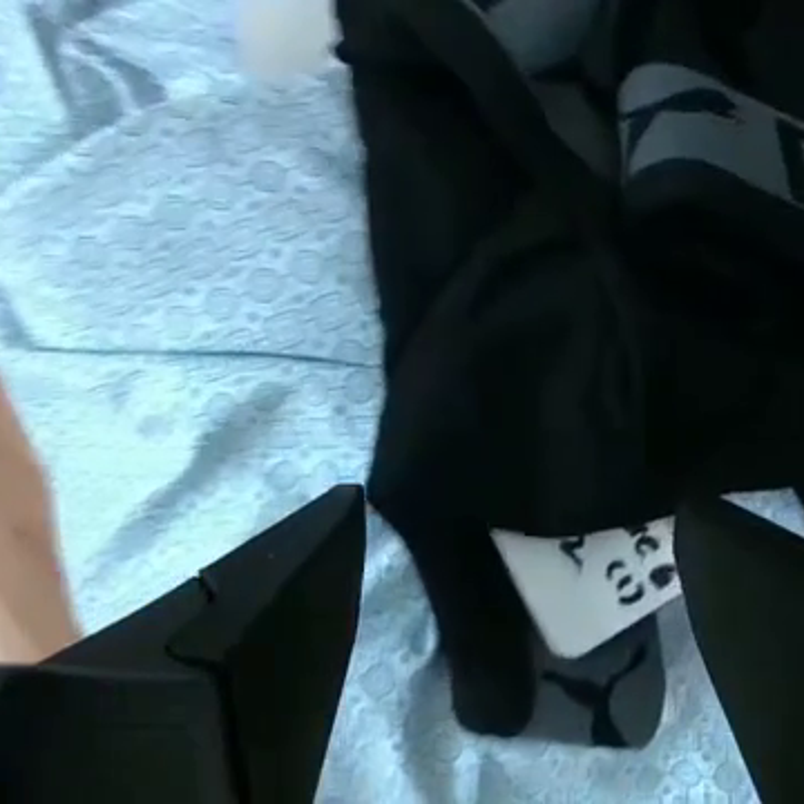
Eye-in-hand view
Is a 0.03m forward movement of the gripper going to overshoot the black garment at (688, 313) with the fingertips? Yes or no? No
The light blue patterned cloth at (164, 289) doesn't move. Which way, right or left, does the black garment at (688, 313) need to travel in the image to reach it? Left
